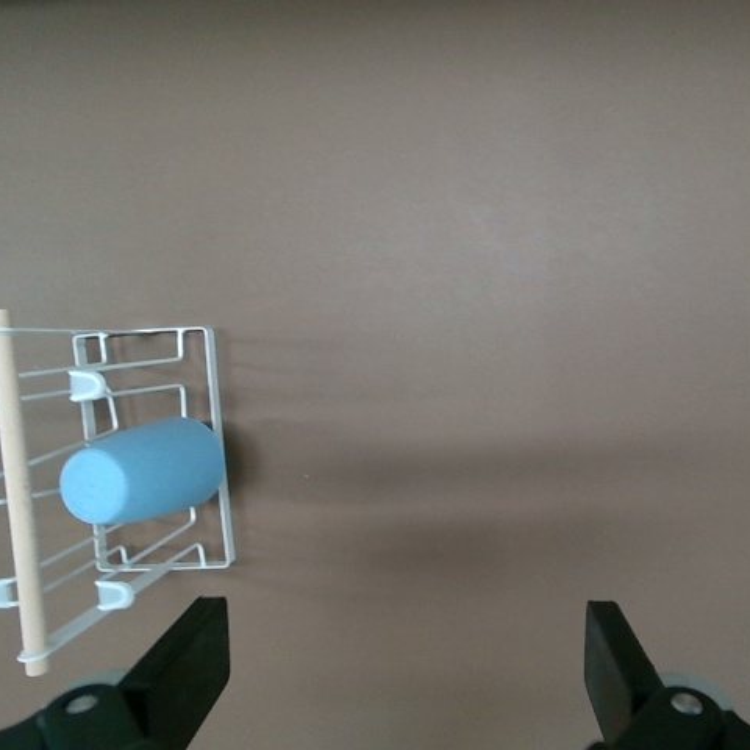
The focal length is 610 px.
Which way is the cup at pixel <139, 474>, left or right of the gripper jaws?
left

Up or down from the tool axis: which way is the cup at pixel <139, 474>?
Down.

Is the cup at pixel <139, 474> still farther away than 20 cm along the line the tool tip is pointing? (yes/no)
Yes.

